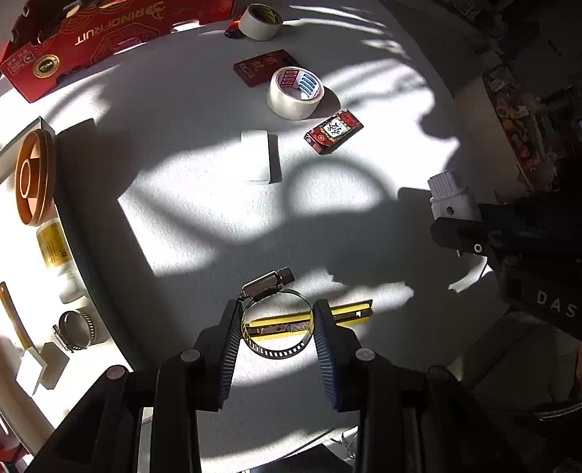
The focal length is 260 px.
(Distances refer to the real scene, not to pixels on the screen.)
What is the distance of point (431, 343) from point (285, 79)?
0.344 metres

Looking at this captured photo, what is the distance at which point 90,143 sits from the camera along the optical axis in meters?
0.178

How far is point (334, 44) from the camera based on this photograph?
28.3 cm

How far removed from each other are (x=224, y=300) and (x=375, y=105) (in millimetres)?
285

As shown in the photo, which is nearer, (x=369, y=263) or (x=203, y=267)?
(x=203, y=267)

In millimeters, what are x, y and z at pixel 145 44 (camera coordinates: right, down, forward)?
(-171, -237, 205)

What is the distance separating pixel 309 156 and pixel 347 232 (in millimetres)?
83

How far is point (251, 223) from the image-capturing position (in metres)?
0.215

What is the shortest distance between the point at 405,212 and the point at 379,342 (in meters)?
0.145

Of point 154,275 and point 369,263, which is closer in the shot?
point 154,275

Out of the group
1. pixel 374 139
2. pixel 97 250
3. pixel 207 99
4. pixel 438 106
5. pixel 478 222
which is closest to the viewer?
pixel 478 222

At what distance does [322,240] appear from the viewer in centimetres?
23.2

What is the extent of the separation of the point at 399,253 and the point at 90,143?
0.338 meters

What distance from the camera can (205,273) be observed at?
0.198 metres

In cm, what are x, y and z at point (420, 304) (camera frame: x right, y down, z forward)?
(14.9, 7.6, 25.8)

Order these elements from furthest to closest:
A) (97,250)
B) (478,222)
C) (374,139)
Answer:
(374,139) → (97,250) → (478,222)

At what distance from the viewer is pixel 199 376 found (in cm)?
6.9

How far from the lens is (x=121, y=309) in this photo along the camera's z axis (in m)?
0.170

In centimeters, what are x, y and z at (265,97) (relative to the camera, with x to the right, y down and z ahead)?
(-2.4, -14.6, 23.7)

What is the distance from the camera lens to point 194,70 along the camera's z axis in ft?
0.717

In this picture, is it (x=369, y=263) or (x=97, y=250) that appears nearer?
(x=97, y=250)

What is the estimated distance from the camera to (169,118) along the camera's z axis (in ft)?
0.672

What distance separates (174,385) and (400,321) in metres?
0.247
